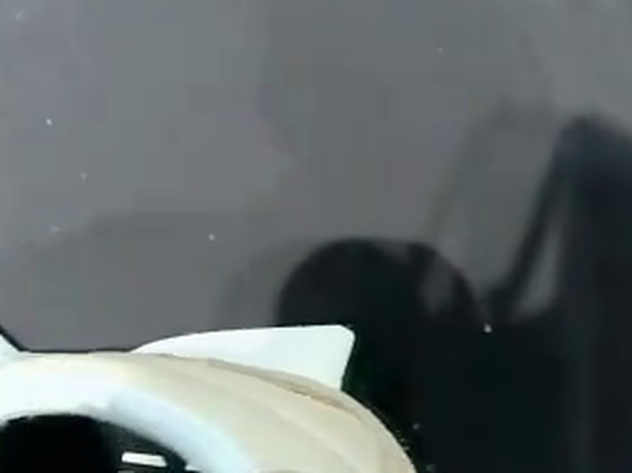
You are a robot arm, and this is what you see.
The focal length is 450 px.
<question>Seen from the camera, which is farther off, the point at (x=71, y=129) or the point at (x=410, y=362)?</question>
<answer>the point at (x=71, y=129)</answer>
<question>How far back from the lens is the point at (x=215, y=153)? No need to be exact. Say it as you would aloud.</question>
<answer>sixteen centimetres</answer>
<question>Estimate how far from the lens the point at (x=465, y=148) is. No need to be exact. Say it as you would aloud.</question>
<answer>sixteen centimetres</answer>
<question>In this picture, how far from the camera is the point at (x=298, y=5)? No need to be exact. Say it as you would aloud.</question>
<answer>eighteen centimetres</answer>
